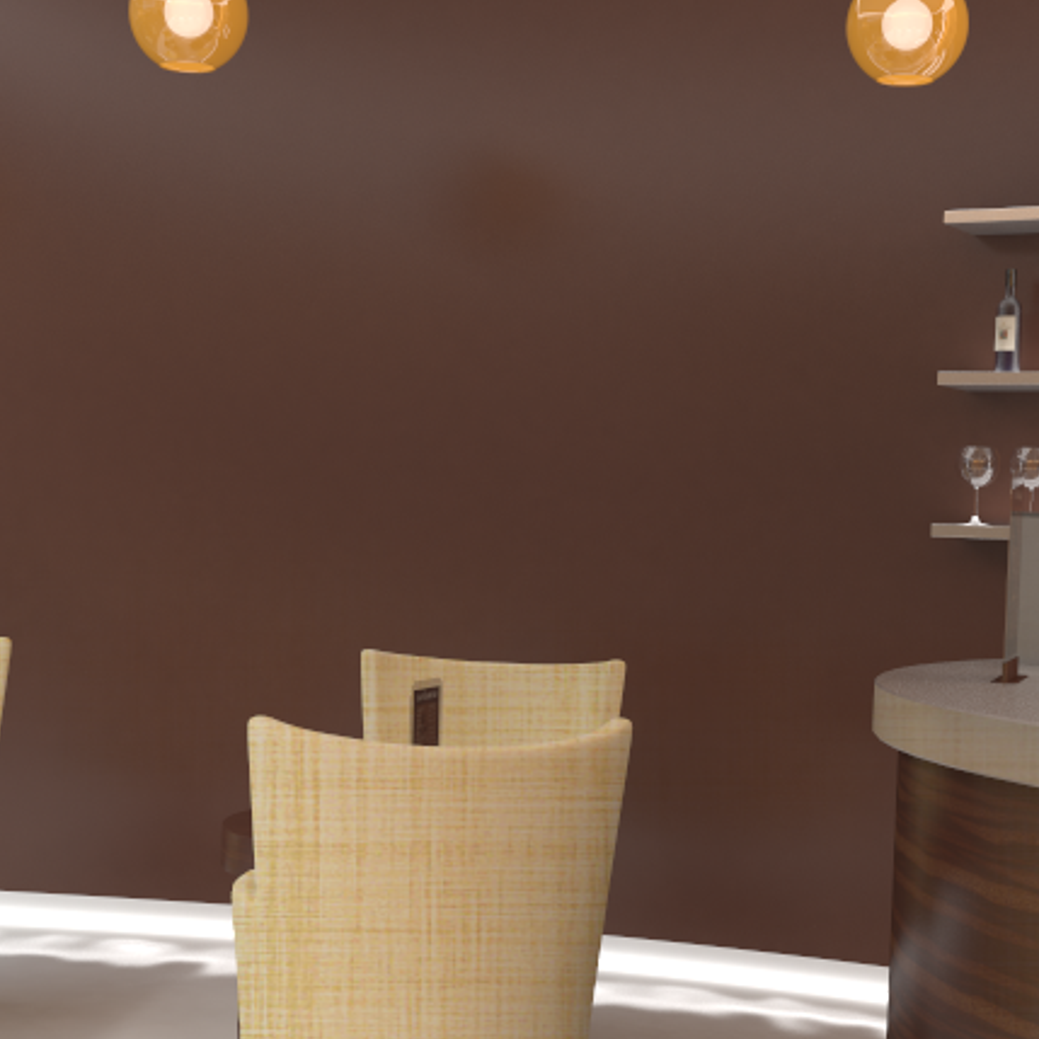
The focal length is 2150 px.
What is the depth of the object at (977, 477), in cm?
605.8
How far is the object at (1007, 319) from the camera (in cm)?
598.9
